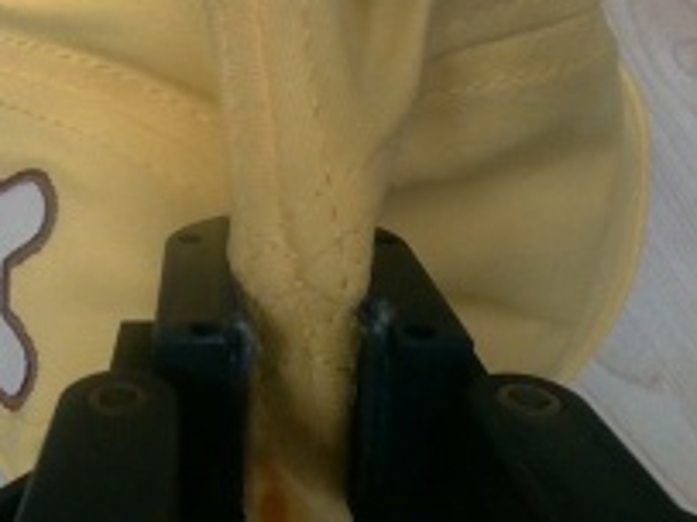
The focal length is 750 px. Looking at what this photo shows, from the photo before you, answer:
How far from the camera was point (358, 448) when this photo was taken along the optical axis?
0.283 ft

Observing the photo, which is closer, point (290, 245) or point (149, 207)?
point (290, 245)

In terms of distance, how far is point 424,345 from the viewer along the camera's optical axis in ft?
0.264

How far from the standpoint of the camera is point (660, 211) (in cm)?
24.4

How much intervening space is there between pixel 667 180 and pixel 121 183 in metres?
0.182

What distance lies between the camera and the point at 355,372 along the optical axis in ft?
0.291

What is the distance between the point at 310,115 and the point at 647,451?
0.687ft

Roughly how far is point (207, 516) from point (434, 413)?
0.027 meters

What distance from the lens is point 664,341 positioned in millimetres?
251

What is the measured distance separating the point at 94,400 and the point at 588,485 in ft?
0.145

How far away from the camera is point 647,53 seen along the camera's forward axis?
0.771ft

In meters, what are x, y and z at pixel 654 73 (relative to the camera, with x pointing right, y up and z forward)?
(0.087, 0.055, 0.236)

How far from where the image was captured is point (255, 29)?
8.3cm

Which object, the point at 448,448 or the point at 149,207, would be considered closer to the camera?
the point at 448,448

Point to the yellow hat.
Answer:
(441, 63)

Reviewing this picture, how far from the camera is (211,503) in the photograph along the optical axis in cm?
8.0

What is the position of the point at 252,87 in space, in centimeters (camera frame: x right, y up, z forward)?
(-1.1, 2.0, 8.4)
